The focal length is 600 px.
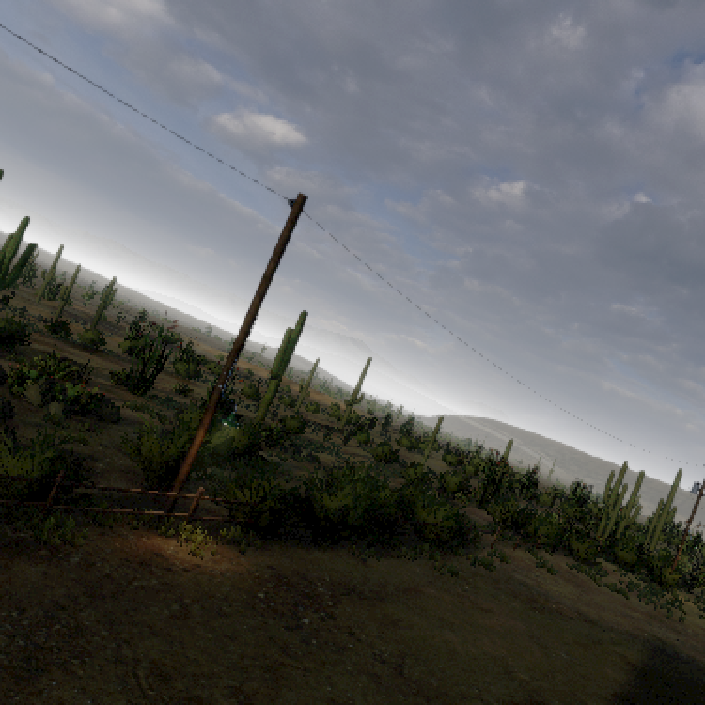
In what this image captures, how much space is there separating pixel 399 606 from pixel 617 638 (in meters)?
8.19

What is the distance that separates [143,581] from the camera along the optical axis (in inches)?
400

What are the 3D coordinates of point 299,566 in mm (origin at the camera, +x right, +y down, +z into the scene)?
(-1061, 4865, 13644)

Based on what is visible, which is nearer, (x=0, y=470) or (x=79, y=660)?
(x=79, y=660)

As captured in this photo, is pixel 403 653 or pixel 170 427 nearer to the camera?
pixel 403 653

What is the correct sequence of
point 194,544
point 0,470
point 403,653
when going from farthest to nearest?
point 194,544, point 0,470, point 403,653

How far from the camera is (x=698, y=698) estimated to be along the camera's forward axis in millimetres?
13647

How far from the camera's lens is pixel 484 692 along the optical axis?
982cm

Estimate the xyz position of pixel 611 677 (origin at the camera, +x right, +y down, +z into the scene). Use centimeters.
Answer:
(597, 748, 1275)

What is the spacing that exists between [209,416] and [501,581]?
1177cm

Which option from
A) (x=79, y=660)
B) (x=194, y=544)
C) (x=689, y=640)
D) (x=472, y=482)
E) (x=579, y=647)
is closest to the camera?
(x=79, y=660)

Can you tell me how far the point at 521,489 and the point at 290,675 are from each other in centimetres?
6954

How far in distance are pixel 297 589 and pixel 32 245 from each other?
27707 mm

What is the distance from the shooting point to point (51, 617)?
8141 mm

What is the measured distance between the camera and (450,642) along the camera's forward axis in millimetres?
11623

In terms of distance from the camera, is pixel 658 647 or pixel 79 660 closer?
pixel 79 660

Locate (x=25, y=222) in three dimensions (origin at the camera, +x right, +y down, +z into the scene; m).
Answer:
(-15.49, -6.15, 32.33)

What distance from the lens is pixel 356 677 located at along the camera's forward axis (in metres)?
8.87

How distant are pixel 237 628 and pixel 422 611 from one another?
202 inches

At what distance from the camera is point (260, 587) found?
11331mm

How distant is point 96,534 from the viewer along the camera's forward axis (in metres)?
11.6

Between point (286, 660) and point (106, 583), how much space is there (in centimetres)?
304

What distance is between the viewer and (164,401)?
3843cm
